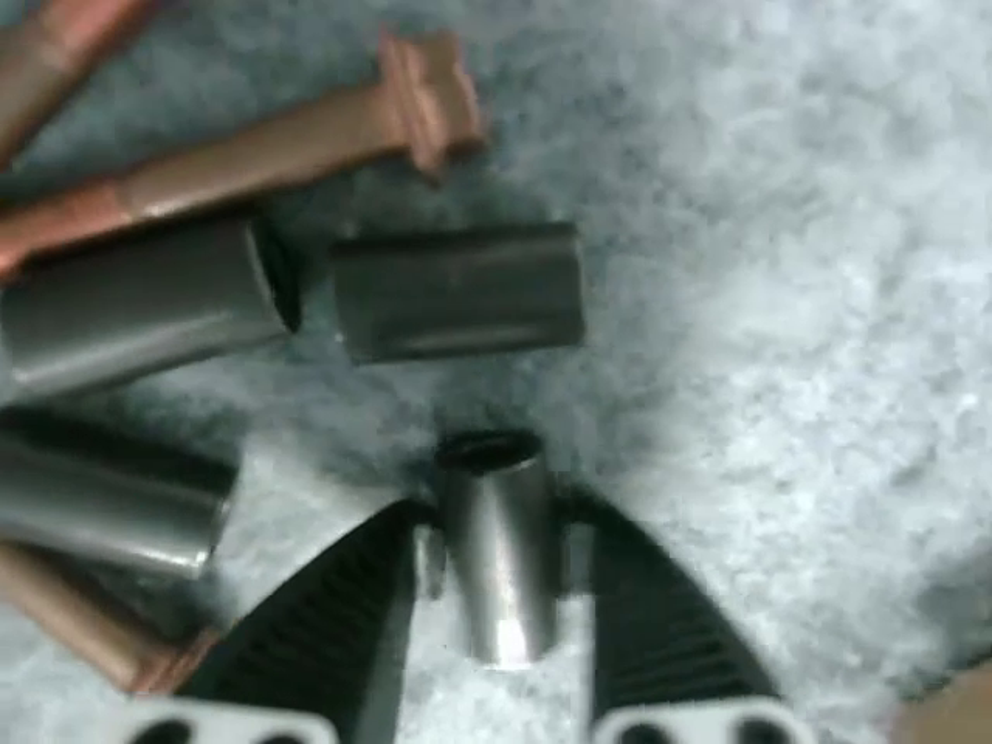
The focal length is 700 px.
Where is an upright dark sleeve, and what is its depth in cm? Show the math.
Position in the image: (496, 560)
Opposite edges: (451, 557), (561, 541)
Span in pixels = sqrt((561 - 451)^2 + (557 - 541)^2) = 111 px
True span: about 1.8 cm
Distance from the camera = focal length * true span / span in pixels = 700 * 1.8 / 111 = 11.4 cm
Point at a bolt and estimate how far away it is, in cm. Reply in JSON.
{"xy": [265, 148], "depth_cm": 9.2}
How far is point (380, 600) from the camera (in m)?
0.097
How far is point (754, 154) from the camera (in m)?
0.107
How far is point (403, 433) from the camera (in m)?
0.117
